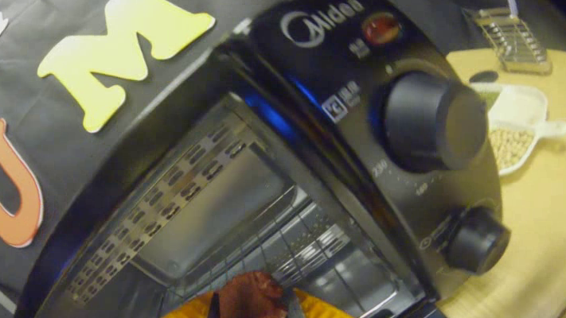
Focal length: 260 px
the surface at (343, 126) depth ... 7 cm
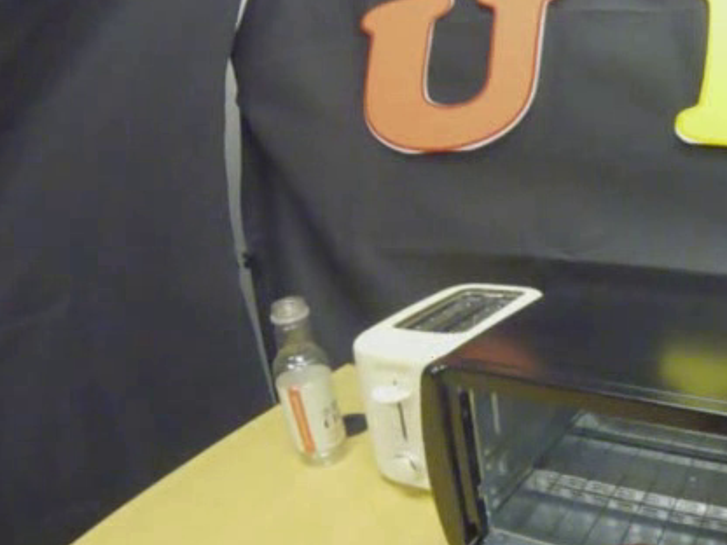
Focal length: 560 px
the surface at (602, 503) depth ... 37 cm
